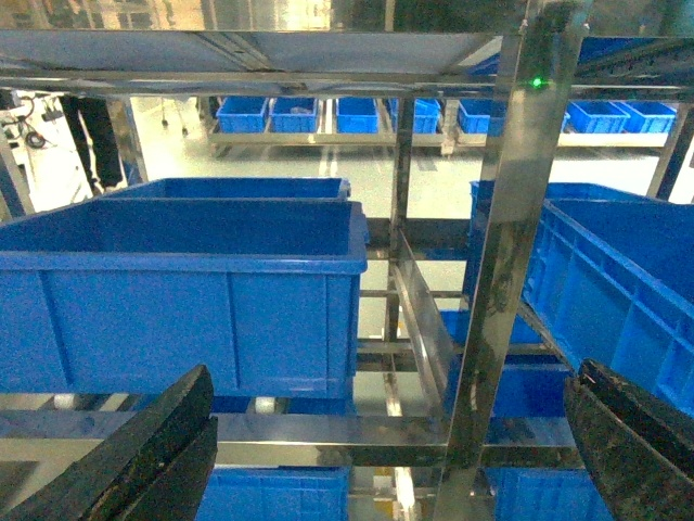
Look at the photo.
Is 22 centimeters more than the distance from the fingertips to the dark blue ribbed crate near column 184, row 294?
No.
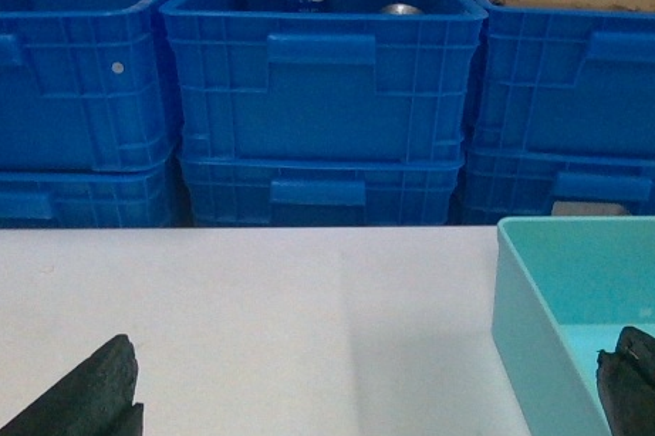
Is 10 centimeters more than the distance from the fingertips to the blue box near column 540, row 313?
No.
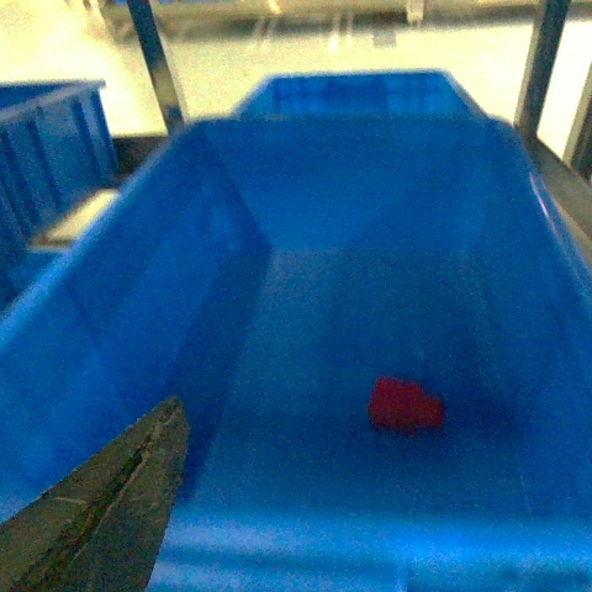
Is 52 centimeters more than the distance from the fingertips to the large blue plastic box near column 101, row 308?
Yes.
